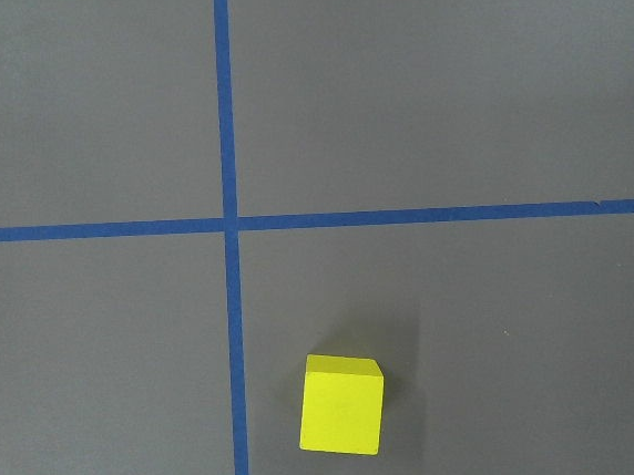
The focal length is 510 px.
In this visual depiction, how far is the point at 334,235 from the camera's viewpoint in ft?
1.214

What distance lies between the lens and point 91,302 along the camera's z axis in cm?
37.0

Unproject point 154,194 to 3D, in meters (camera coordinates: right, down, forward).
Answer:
(-0.116, -0.031, 0.370)

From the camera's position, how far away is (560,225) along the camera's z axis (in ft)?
1.216

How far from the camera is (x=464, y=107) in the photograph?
1.214ft

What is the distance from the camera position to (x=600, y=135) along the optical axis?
1.215ft

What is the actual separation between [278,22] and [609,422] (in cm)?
37.6

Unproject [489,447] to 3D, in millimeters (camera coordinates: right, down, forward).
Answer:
(125, 153, 371)

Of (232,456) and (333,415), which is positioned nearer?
(333,415)

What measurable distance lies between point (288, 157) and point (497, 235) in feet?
0.526

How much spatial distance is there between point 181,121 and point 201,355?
6.65 inches

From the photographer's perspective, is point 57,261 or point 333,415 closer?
point 333,415

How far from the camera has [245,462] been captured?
37.1cm

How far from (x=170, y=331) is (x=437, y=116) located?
24.6 cm

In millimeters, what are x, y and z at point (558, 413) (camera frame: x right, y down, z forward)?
(175, 128, 371)

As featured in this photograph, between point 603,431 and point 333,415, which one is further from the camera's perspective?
point 603,431

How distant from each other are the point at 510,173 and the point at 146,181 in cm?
26.1

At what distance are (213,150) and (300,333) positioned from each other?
5.76 inches

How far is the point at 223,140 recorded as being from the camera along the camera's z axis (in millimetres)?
370

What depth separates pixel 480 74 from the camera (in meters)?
0.370

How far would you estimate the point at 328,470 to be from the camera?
0.371m
